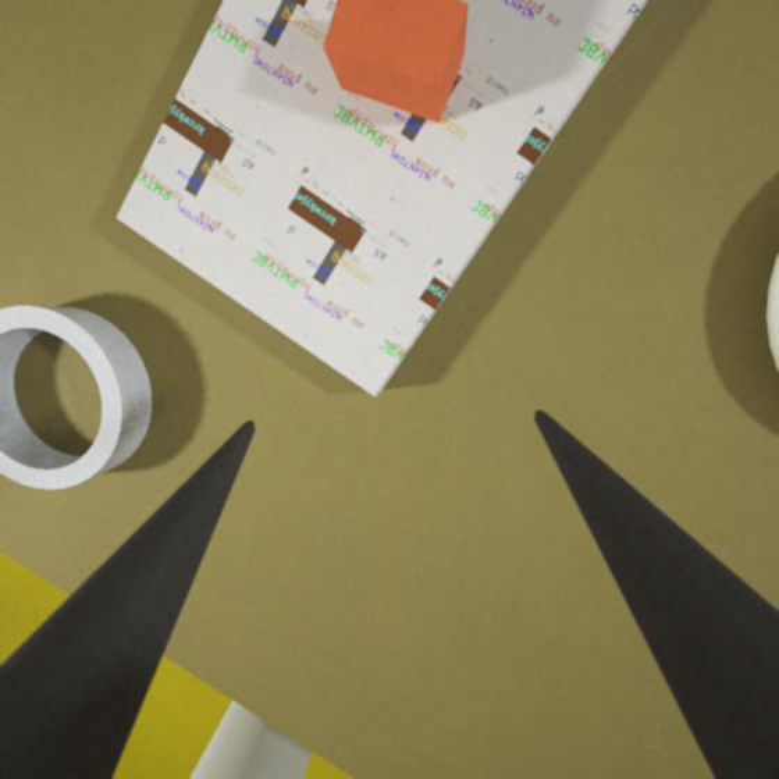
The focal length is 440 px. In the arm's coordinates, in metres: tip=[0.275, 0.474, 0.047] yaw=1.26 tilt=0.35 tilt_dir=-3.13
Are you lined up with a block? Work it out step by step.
Block: pixel (398, 50)
Spot straight below the gripper: (419, 369)
Gap right in the picture ≈ -0.002 m
Gap up in the picture ≈ 0.122 m
Picture right, in the arm's axes = (cos(yaw), sin(yaw)) = (cos(1.26), sin(1.26)) = (0.306, 0.952)
Picture up, in the arm's axes = (-sin(yaw), cos(yaw)) = (-0.952, 0.306)
Move = gap right · picture right + gap up · picture up = -0.002 · (0.306, 0.952) + 0.122 · (-0.952, 0.306) = (-0.117, 0.035) m
New position = tip + move = (0.275, 0.474) + (-0.117, 0.035) = (0.158, 0.509) m
Length of the move = √((-0.117)² + 0.035²) = 0.122 m
Lined up (within 0.02 m)? 0.122 ≥ 0.02, so no
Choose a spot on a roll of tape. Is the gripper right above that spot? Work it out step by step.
Roll of tape: pixel (113, 379)
Spot straight below the gripper: (419, 369)
Gap right in the picture ≈ -0.154 m
Gap up in the picture ≈ 0.001 m
Picture right, in the arm's axes = (cos(yaw), sin(yaw)) = (cos(1.26), sin(1.26)) = (0.306, 0.952)
Picture up, in the arm's axes = (-sin(yaw), cos(yaw)) = (-0.952, 0.306)
Move = gap right · picture right + gap up · picture up = -0.154 · (0.306, 0.952) + 0.001 · (-0.952, 0.306) = (-0.048, -0.146) m
New position = tip + move = (0.275, 0.474) + (-0.048, -0.146) = (0.227, 0.328) m
Length of the move = √((-0.048)² + (-0.146)²) = 0.154 m
Lined up (within 0.02 m)? 0.154 ≥ 0.02, so no
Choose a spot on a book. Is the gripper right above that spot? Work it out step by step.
Book: pixel (355, 171)
Spot straight below the gripper: (419, 369)
Gap right in the picture ≈ -0.026 m
Gap up in the picture ≈ 0.093 m
Picture right, in the arm's axes = (cos(yaw), sin(yaw)) = (cos(1.26), sin(1.26)) = (0.306, 0.952)
Picture up, in the arm's axes = (-sin(yaw), cos(yaw)) = (-0.952, 0.306)
Move = gap right · picture right + gap up · picture up = -0.026 · (0.306, 0.952) + 0.093 · (-0.952, 0.306) = (-0.096, 0.004) m
New position = tip + move = (0.275, 0.474) + (-0.096, 0.004) = (0.179, 0.478) m
Length of the move = √((-0.096)² + 0.004²) = 0.096 m
Lined up (within 0.02 m)? 0.096 ≥ 0.02, so no
